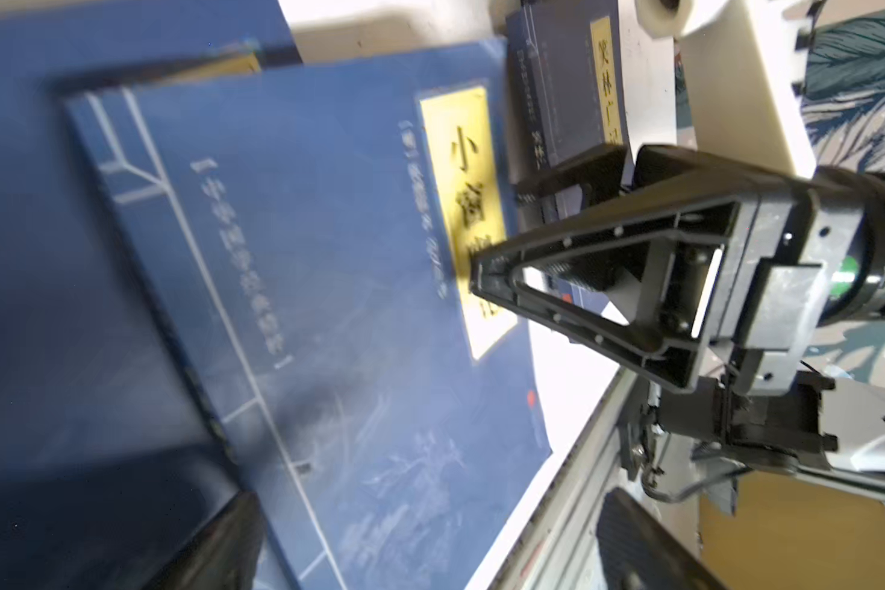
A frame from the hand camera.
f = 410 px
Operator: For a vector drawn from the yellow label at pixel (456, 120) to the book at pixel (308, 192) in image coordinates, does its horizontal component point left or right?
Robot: Left
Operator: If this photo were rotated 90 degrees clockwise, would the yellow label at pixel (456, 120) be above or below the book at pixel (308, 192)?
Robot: Below
